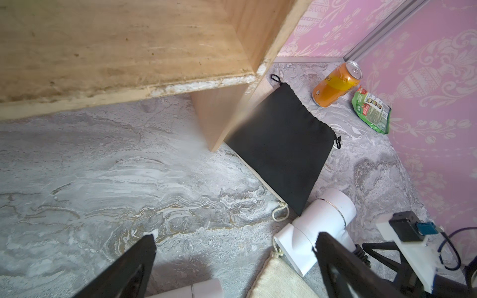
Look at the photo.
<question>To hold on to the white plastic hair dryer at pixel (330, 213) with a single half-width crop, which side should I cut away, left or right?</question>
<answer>left</answer>
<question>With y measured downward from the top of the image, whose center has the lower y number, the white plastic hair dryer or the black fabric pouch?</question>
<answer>the black fabric pouch</answer>
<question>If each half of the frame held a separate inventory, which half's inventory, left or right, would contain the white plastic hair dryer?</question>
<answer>right</answer>
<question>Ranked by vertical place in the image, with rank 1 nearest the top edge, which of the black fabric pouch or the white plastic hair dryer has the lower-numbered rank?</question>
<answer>the black fabric pouch</answer>
